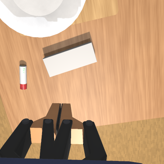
Please verify whether the lens is less than 200 millimetres from the block @ (70, 59).
=> nope
depth from camera for the battery @ (23, 77)
(Unit: millimeters) No need to be exact.
=> 401 millimetres
Depth of point (108, 41) from the viewer, in millimeters? No need to be exact.
=> 404 millimetres
What's the distance from my viewpoint to point (133, 4), in millimeters? No need to be exact.
=> 381 millimetres
hey which is further back, point (108, 50) or point (130, 140)
=> point (130, 140)
Work out how far the block @ (70, 59) is from the battery @ (23, 77). (Unit: millimeters) No need to be exact.
=> 137 millimetres
